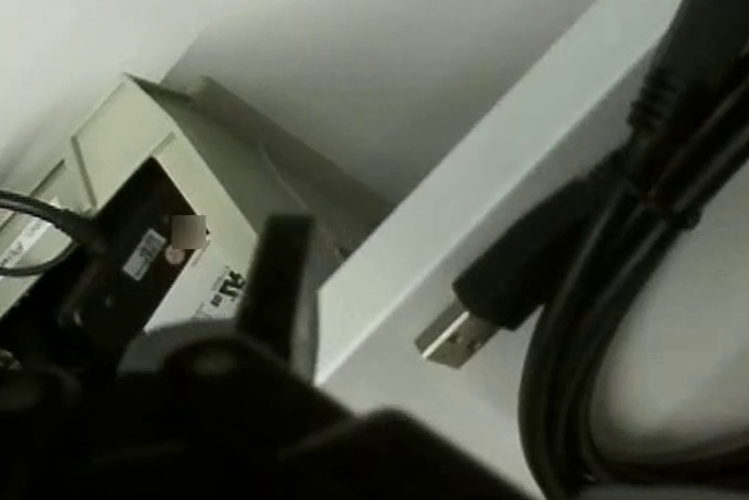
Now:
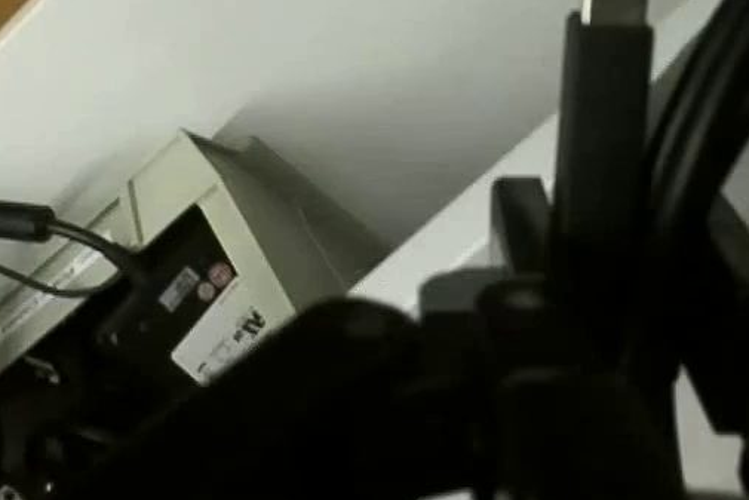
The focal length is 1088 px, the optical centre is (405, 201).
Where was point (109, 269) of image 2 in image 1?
[62, 240]
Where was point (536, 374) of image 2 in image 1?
on the gripper
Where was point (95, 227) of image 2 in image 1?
[40, 195]
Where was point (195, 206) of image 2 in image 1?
[151, 160]
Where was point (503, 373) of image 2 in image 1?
on the gripper
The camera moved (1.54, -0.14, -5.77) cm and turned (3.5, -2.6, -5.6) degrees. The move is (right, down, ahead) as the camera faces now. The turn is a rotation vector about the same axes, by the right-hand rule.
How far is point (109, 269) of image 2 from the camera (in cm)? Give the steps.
In image 1: (62, 240)
Lens distortion: small
Corrected for the turn = (62, 240) rotated by (-3.5, 2.6, 5.6) degrees = (109, 275)
Disparity in y = 275 - 269 = 6 px, too small to triangulate
Depth by eye ≈ 51.6 cm
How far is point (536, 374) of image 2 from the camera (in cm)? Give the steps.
In image 1: it moves with the camera, so can't triangulate
Depth by eye ≈ 10.4 cm
